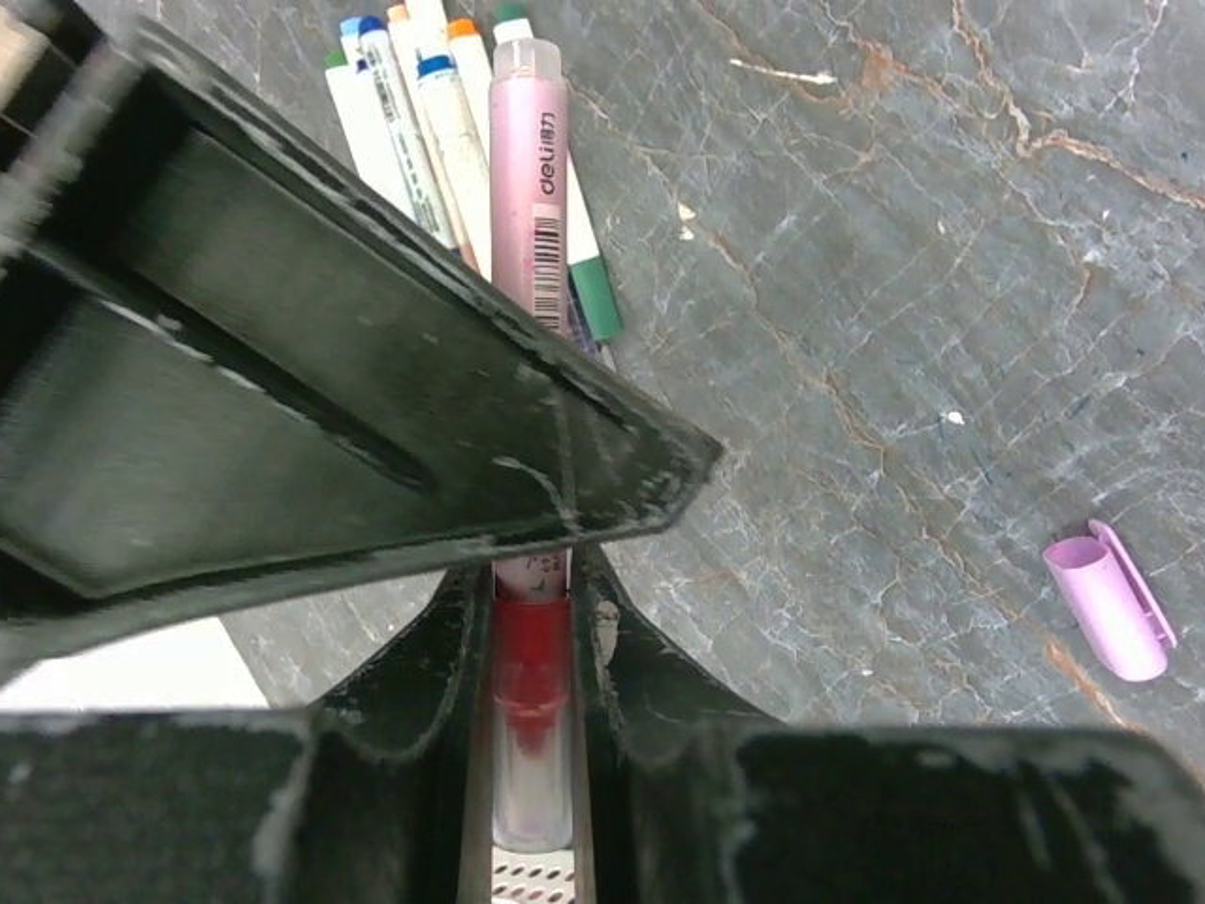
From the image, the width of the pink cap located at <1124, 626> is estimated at 0.8 in.
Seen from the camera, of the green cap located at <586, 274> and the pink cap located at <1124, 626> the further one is the green cap.
